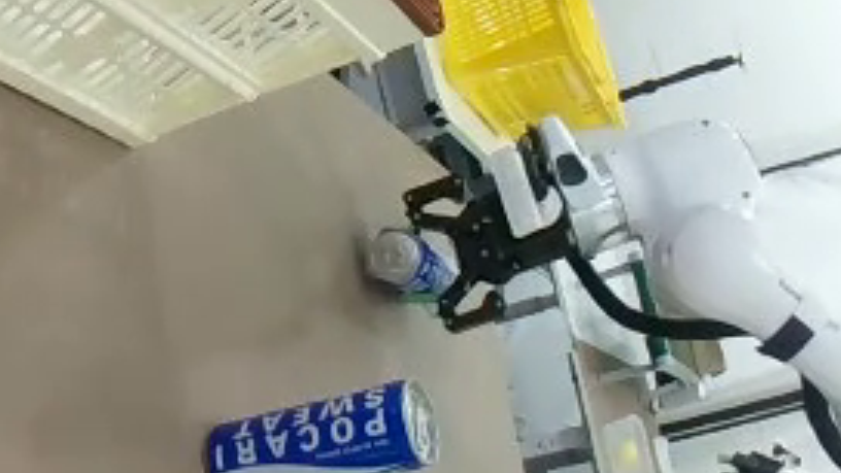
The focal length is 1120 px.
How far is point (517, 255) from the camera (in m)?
0.97
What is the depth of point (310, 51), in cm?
60.0
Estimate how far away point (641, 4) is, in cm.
381.8
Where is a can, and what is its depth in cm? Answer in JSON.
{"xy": [372, 434], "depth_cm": 61.4}
